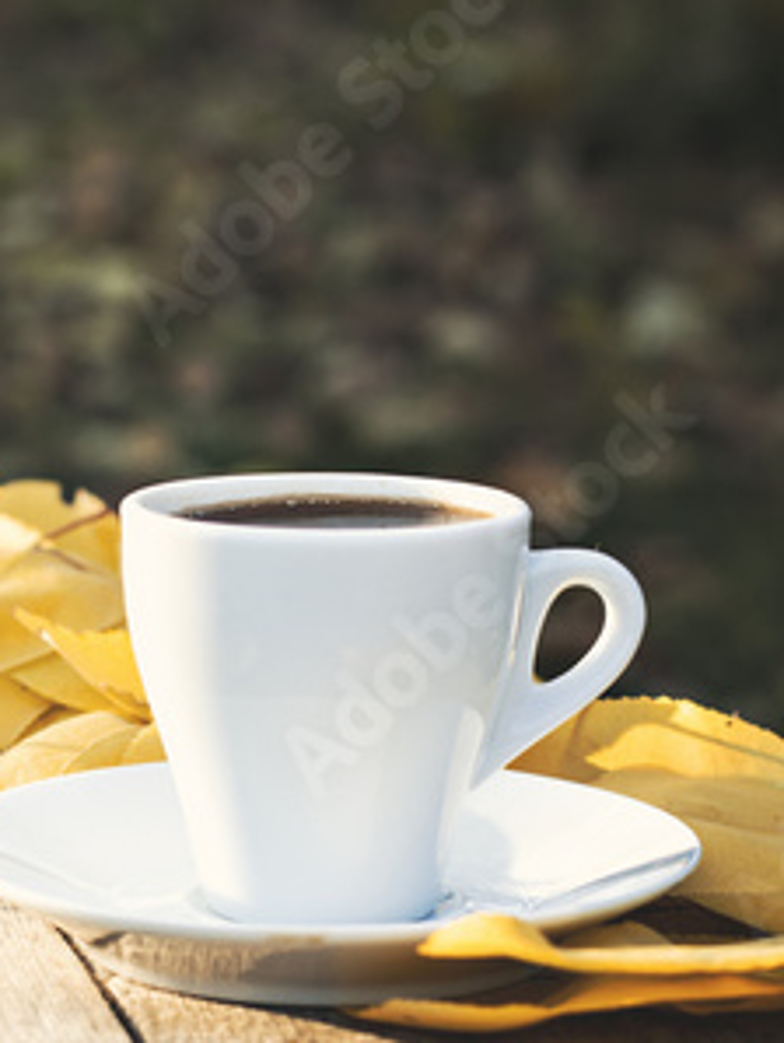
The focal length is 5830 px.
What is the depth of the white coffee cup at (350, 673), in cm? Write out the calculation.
Edge pixels: (125, 617), (646, 617)
True size ≈ 8.7 cm
Apparent size = 646 − 125 = 521 px
Distance = focal length × true size ÷ apparent size = 5830 × 8.7 ÷ 521 = 97.4 cm
